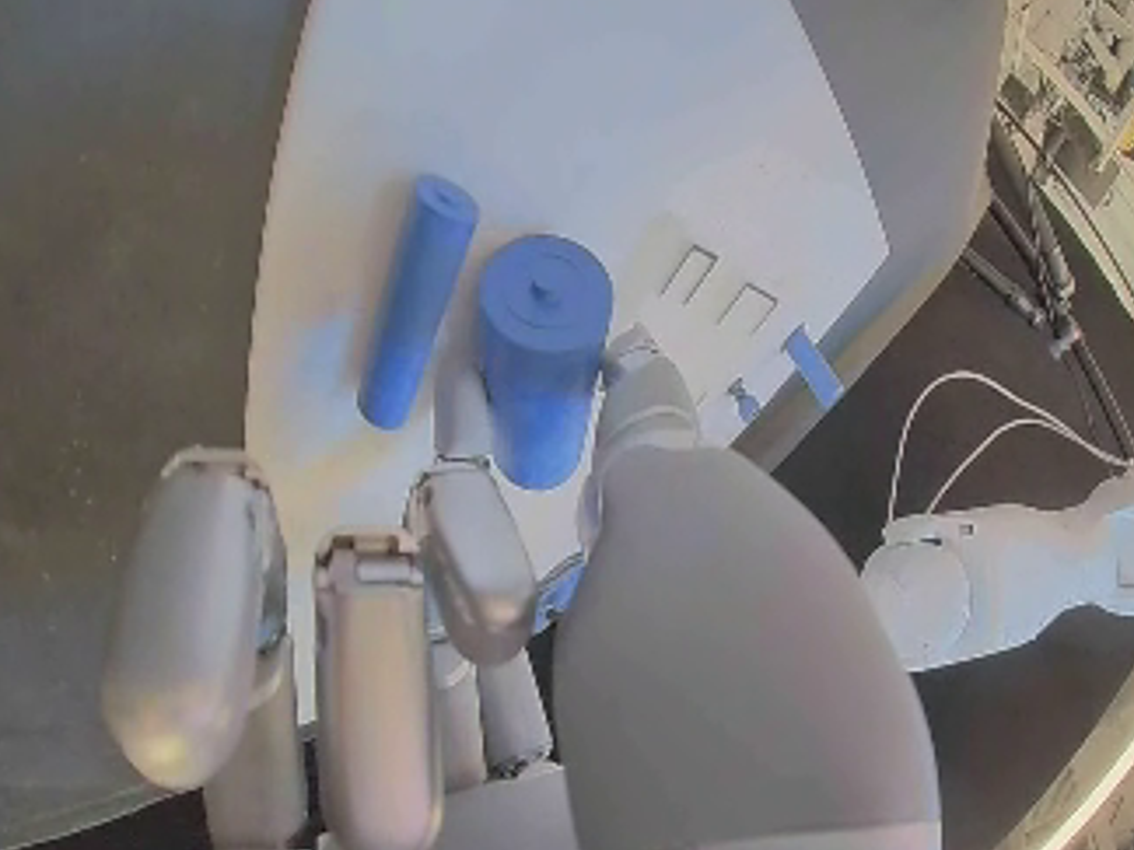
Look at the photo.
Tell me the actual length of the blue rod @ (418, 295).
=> about 50 millimeters
